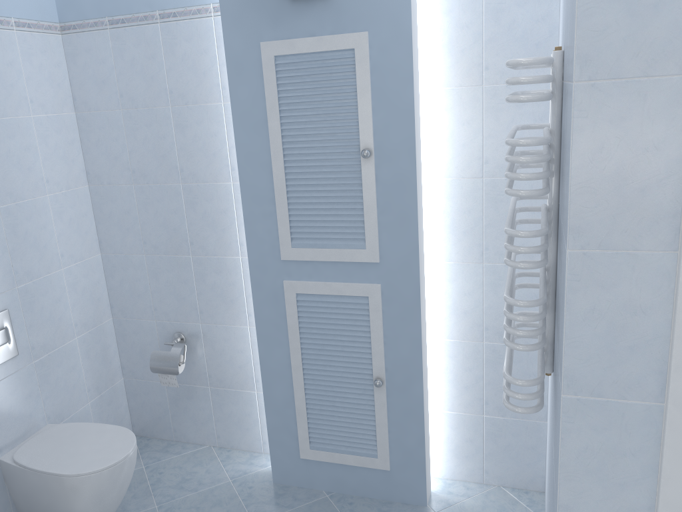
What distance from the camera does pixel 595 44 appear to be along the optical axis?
3.62 feet

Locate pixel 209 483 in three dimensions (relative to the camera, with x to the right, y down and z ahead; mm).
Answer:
(-600, 1038, 2696)

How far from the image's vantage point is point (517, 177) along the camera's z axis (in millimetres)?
1402

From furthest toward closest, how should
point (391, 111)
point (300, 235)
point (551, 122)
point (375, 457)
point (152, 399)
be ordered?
point (152, 399), point (375, 457), point (300, 235), point (391, 111), point (551, 122)

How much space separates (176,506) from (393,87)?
196 centimetres

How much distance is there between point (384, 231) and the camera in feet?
7.15

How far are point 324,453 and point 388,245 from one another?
3.20 ft

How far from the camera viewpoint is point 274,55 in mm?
2114

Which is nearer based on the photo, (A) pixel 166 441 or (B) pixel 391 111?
(B) pixel 391 111

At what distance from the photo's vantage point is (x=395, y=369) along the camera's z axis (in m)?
2.32

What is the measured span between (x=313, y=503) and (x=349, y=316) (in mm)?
855

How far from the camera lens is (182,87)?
2489 millimetres

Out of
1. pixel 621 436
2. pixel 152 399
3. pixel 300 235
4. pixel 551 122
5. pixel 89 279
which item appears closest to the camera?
pixel 621 436

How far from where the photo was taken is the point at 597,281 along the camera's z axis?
1.22 metres

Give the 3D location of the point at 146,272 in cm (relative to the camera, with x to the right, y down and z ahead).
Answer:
(-93, 8, 281)

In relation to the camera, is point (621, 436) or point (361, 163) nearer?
point (621, 436)

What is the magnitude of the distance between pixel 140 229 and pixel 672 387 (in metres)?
2.27

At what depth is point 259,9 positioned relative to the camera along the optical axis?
2094 mm

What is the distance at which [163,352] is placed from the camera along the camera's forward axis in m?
2.76

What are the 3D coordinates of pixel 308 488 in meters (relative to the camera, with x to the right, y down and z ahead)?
(-0.15, 1.03, 2.62)

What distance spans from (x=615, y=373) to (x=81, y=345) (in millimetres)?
2343

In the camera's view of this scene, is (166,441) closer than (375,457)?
No

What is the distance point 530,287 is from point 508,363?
1.34 feet
